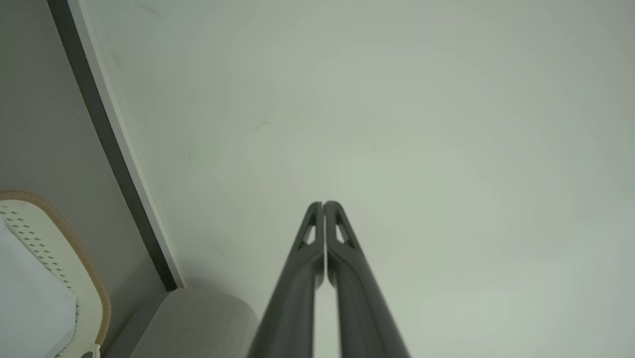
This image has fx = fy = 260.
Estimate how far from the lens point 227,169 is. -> 61.9 centimetres
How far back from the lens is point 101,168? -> 59.2 centimetres
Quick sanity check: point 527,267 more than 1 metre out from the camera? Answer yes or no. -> No
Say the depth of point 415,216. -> 66.9 centimetres
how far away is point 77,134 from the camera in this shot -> 53.2 centimetres
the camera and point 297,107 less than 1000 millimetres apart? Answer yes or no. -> Yes
